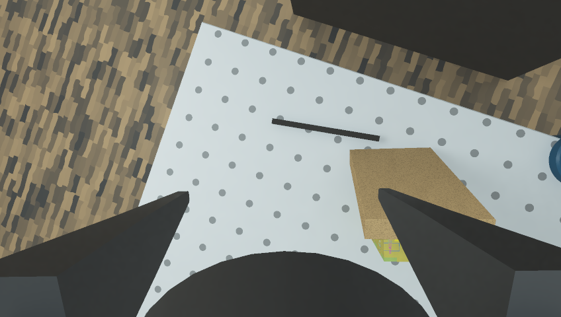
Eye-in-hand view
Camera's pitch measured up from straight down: 8 deg
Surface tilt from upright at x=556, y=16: 0 deg
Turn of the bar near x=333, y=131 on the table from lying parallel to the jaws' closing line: 11 deg
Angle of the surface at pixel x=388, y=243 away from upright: 90 deg
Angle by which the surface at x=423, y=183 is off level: 68 deg
